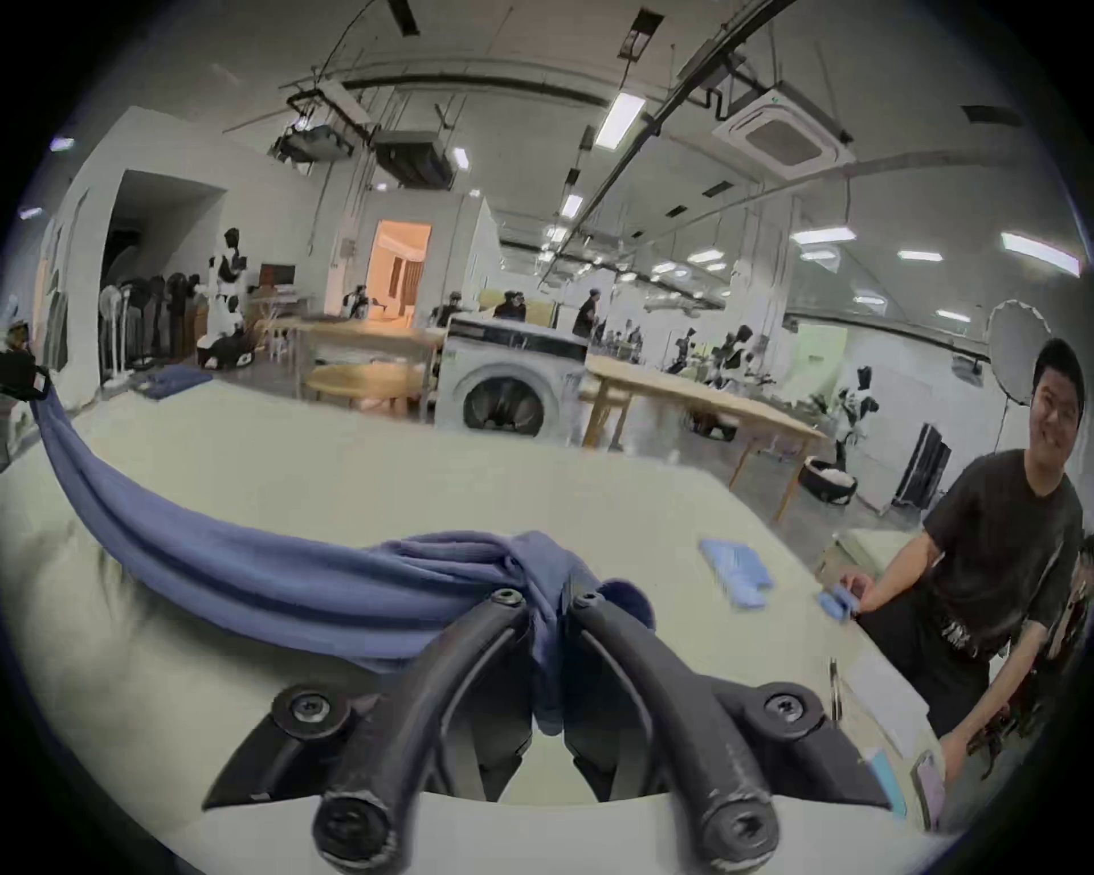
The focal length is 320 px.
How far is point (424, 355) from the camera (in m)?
1.357
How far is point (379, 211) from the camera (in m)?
4.640
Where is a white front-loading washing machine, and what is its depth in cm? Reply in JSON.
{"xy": [510, 378], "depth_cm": 131.3}
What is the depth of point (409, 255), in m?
5.481
